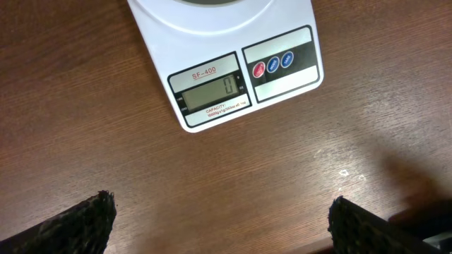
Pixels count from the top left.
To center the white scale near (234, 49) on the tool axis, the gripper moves 0.8 centimetres to the right and 4.4 centimetres up.
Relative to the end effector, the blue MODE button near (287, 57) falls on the right.
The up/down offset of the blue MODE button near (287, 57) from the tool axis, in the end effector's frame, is 3.6 centimetres up.
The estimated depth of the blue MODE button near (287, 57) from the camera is 22.0 centimetres.
